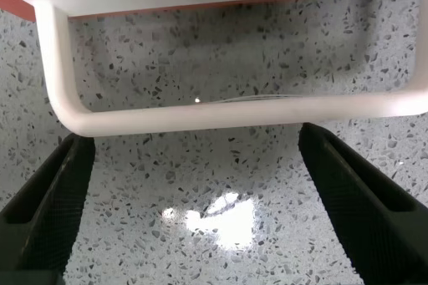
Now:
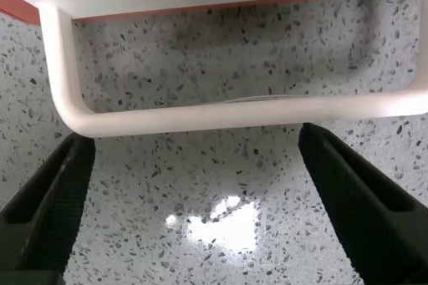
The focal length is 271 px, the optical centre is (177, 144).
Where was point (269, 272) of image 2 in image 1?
[265, 269]
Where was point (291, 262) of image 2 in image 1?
[287, 259]
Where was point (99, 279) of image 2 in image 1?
[97, 276]
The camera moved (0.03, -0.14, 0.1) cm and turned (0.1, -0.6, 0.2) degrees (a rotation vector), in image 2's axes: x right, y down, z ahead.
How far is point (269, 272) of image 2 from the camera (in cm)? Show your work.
In image 1: (265, 269)
Lens distortion: small
Without the rotation = (265, 269) rotated by (-0.1, 0.6, -0.2) degrees = (269, 270)
Shift in y = 270 - 272 = -2 px, too small to triangulate
Estimated depth ~ 15.8 cm
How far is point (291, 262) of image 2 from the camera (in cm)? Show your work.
In image 1: (287, 259)
Lens distortion: small
Without the rotation = (287, 259) rotated by (-0.1, 0.6, -0.2) degrees = (291, 260)
Shift in y = 260 - 262 = -2 px, too small to triangulate
Estimated depth ~ 15.6 cm
